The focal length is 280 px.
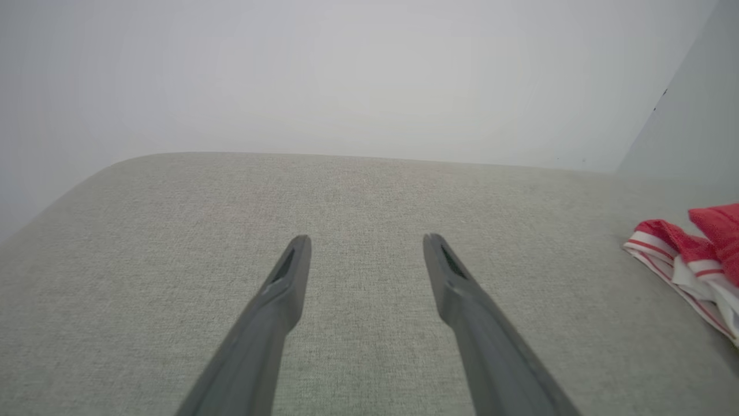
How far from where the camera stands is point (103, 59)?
469 millimetres

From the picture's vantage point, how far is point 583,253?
0.868ft

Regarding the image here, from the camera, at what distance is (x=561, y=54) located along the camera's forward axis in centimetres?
53.9

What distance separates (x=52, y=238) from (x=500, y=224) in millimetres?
438

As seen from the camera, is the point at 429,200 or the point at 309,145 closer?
the point at 429,200

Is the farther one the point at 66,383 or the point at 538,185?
the point at 538,185

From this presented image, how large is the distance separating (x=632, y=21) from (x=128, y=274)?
0.848 m

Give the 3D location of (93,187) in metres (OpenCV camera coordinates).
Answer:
(-0.337, -0.014, 0.337)

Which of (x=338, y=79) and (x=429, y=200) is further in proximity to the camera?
(x=338, y=79)

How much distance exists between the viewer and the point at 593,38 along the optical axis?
52.5cm

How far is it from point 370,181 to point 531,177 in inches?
9.15

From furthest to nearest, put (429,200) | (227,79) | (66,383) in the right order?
(227,79), (429,200), (66,383)

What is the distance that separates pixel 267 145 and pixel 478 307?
1.910 feet

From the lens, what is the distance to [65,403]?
146 millimetres

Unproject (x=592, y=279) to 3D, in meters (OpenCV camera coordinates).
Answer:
(0.192, 0.070, 0.239)

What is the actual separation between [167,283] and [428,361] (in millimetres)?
198

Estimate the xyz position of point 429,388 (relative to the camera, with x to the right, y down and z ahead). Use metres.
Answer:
(0.036, 0.112, 0.166)

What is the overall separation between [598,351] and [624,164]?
0.735 metres

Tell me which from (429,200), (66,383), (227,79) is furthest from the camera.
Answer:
(227,79)

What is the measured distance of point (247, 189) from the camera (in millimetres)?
327

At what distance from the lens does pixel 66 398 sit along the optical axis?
0.148m

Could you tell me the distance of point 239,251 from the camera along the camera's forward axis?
0.243 meters

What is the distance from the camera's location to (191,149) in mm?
576
